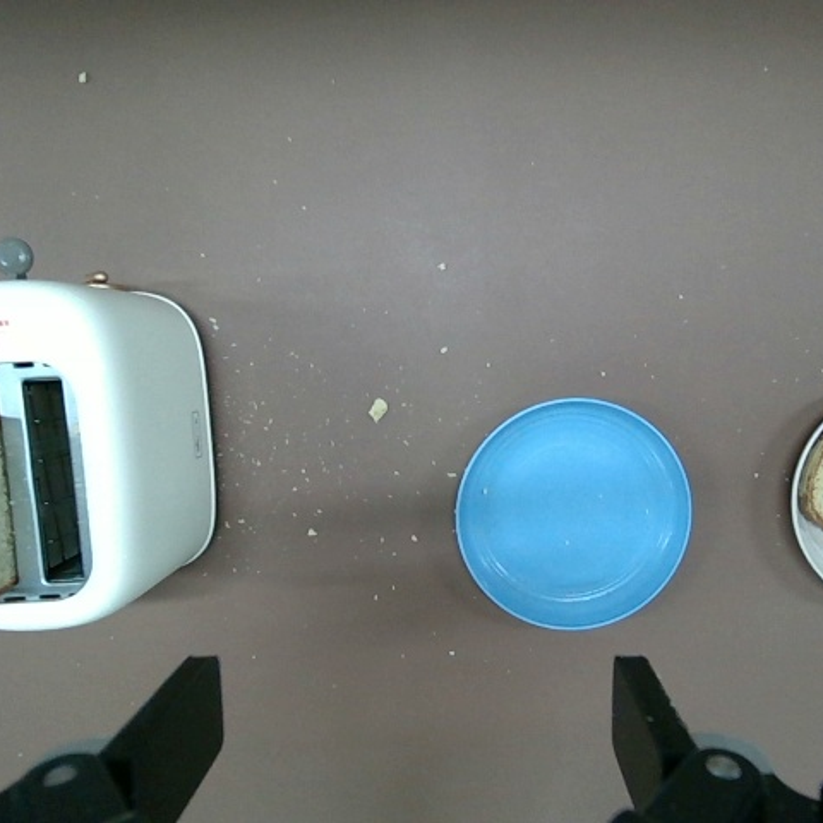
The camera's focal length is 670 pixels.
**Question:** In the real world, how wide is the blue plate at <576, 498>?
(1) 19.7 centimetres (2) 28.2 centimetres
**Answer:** 1

